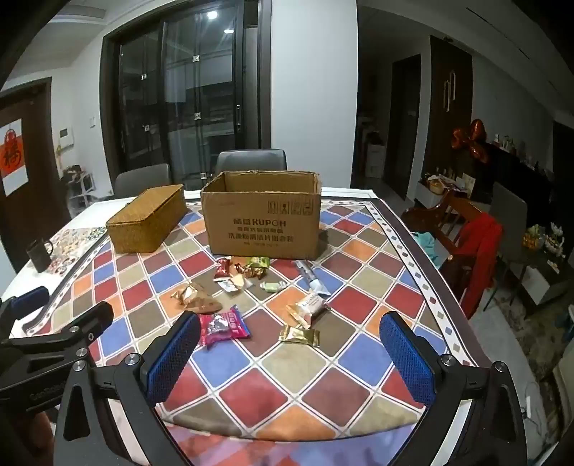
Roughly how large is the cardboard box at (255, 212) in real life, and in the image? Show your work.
Real span ≈ 22.9 cm
Edges: (202, 211), (319, 215)
Span in the image = √((319 − 202)² + (215 − 211)²) = 117 px
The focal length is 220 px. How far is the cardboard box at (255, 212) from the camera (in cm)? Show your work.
Depth = focal length × real span ÷ span in the image = 220 × 22.9 ÷ 117 = 43.1 cm
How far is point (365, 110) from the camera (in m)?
3.27
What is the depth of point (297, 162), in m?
1.53
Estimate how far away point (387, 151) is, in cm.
315.0
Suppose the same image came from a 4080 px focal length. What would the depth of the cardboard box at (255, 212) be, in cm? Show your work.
Depth = focal length × real span ÷ span in the image = 4080 × 22.9 ÷ 117 = 798.6 cm
